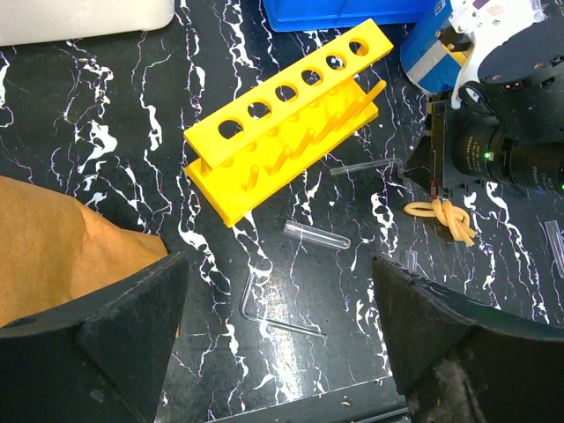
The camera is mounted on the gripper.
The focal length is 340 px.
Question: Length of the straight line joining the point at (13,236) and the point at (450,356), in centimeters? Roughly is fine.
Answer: 22 cm

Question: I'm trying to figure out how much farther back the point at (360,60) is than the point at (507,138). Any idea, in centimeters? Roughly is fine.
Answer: 7 cm

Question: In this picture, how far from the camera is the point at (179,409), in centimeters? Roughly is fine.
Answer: 32 cm

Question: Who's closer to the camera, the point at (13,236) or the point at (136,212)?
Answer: the point at (13,236)

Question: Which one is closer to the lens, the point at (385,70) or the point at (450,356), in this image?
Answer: the point at (450,356)

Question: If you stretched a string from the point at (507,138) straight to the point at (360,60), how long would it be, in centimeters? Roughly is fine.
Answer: 15 cm

